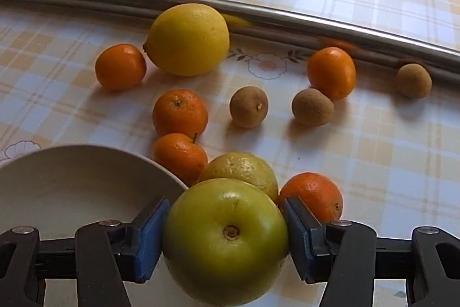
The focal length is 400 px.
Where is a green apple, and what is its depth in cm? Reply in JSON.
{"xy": [225, 245], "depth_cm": 11.1}
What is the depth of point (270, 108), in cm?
29.5
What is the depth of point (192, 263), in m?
0.11
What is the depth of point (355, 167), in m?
0.26
